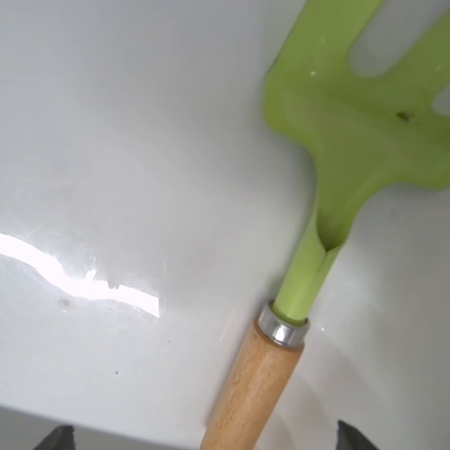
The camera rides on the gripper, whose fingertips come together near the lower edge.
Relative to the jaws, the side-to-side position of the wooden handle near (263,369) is 0.024 metres to the right.
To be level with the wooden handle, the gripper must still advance 0.031 metres.
